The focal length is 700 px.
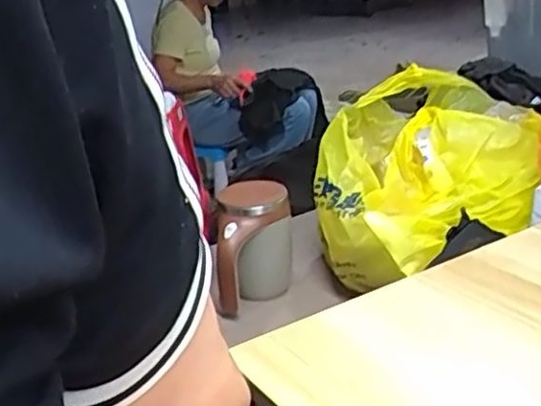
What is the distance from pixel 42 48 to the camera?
162mm

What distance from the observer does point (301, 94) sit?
98.55 inches

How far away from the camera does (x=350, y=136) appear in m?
0.908

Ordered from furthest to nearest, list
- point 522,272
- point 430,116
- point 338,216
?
point 430,116 → point 338,216 → point 522,272

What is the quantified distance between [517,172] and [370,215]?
0.727ft

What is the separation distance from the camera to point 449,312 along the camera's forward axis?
49.9 centimetres

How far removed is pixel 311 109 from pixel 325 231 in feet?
5.457

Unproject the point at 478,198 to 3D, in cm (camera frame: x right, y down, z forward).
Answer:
(24.5, -0.5, 82.0)

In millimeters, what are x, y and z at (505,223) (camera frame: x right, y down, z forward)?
(279, 24, 828)

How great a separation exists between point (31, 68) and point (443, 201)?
0.713 meters

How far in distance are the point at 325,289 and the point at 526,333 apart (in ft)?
1.546

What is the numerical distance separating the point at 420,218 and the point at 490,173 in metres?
0.125

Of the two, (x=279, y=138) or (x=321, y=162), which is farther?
(x=279, y=138)

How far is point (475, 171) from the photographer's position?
2.828 ft

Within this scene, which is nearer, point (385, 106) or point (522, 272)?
point (522, 272)

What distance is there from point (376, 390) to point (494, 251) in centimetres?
20.3

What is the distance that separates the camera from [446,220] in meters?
0.800

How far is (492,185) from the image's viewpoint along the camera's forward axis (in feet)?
2.729

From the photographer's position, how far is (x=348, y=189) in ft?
2.727

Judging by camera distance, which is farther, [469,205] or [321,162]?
[321,162]

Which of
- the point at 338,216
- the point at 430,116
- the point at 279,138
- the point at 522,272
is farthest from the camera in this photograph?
the point at 279,138

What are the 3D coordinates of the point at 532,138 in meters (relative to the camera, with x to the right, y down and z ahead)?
(0.335, -0.082, 0.888)

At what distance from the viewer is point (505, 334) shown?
0.465 metres
